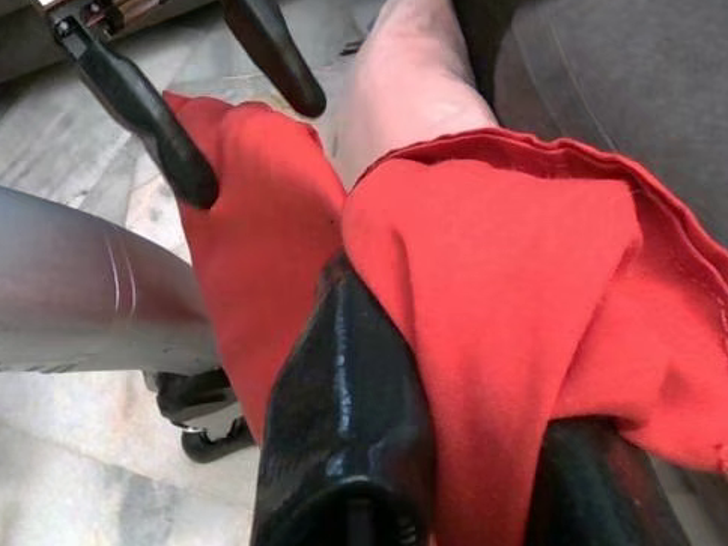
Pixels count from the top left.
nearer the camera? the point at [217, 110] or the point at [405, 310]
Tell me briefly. Going with the point at [405, 310].
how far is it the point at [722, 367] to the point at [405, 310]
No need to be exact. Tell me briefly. roughly 4cm
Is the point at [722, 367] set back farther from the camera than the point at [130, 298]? no
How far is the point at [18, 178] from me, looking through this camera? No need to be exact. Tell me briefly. I'd estimate 98cm.
